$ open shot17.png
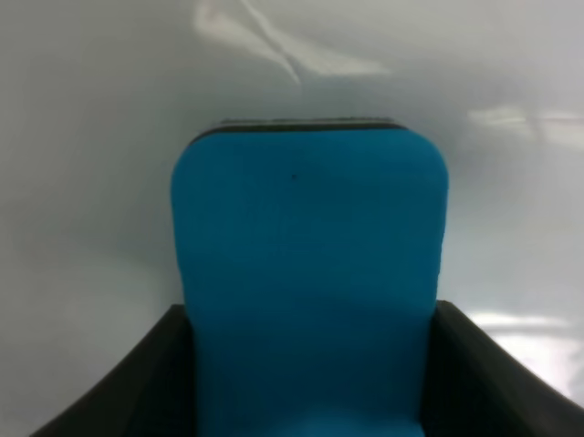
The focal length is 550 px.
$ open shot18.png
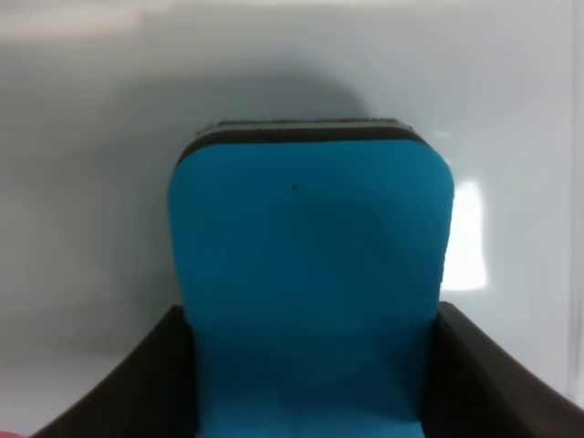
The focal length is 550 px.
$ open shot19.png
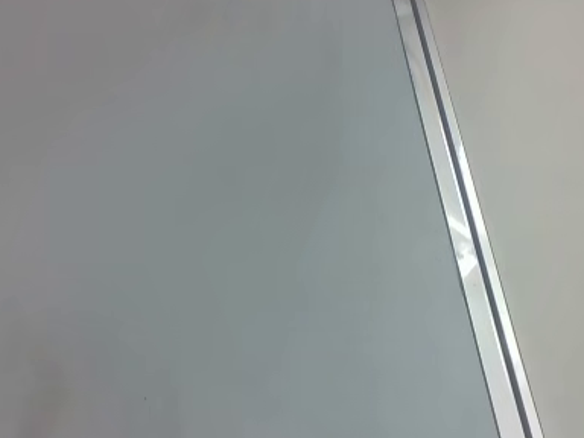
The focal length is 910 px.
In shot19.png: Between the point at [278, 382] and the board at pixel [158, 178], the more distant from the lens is the board at pixel [158, 178].
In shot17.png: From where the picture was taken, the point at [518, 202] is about 6.0 in away.
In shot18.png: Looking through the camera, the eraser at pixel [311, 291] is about 4.5 in away.
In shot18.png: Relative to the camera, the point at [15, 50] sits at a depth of 5.1 in.
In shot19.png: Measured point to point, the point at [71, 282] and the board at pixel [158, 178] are 2.9 in apart.
